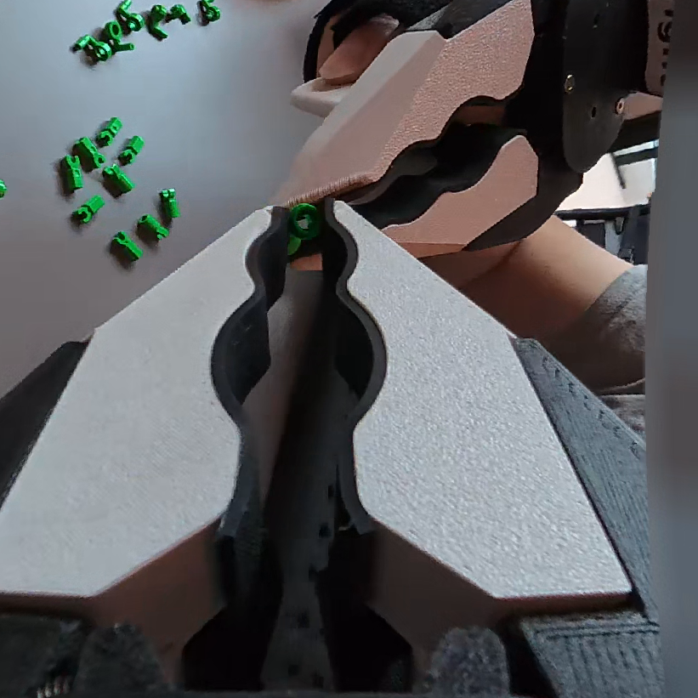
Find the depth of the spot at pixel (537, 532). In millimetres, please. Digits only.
74
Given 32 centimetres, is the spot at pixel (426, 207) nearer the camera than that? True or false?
true
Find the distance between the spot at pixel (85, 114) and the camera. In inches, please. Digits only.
11.1
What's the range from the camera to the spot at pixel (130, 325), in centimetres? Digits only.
9.8
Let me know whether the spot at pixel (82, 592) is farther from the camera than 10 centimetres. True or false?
false
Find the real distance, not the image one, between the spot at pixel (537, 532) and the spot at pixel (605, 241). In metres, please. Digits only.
2.136
